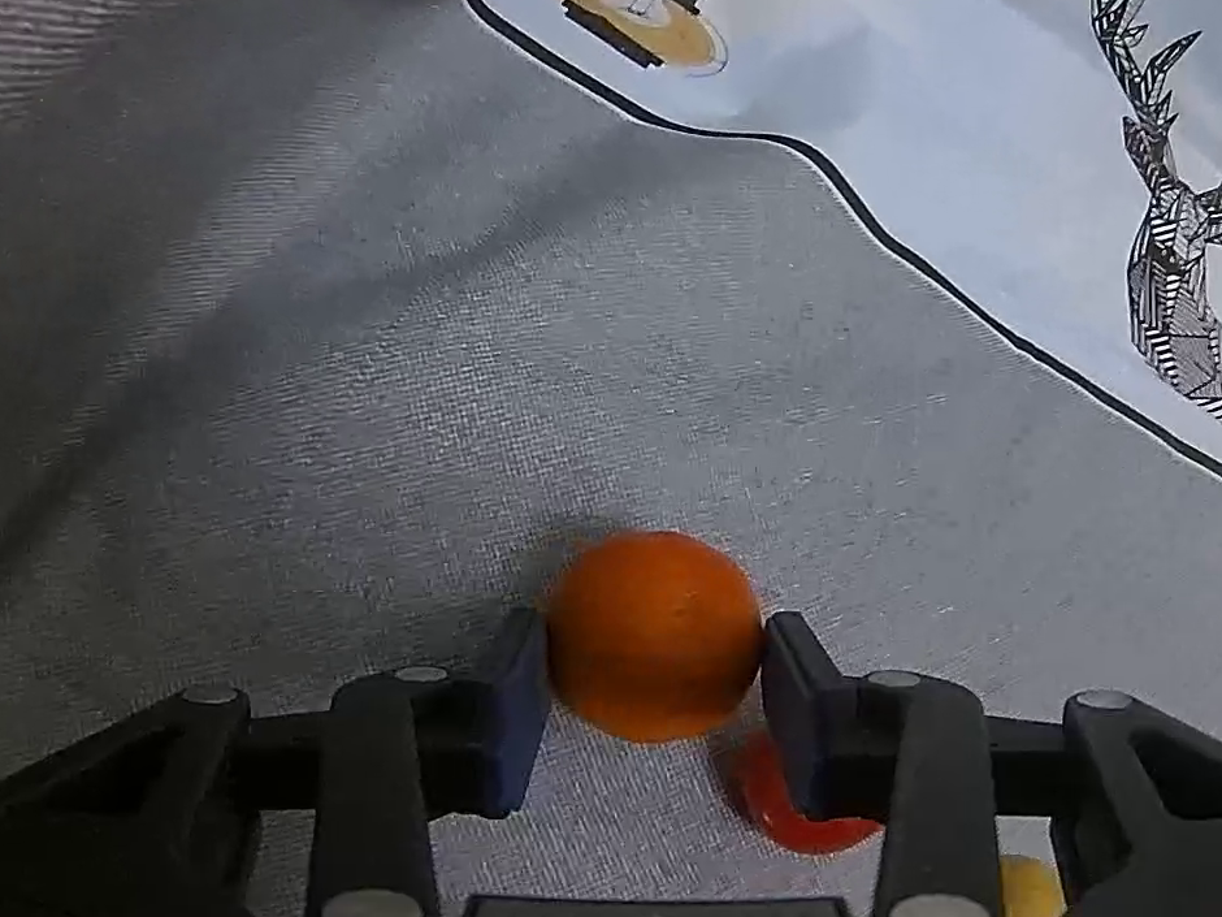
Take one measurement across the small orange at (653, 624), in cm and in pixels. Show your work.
Physical size ≈ 3.6 cm
Edges: (653, 532), (653, 742)
Size in the image = 742 − 532 = 210 px
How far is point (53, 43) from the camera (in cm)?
8.4
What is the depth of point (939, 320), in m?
0.269
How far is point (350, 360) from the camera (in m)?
0.192
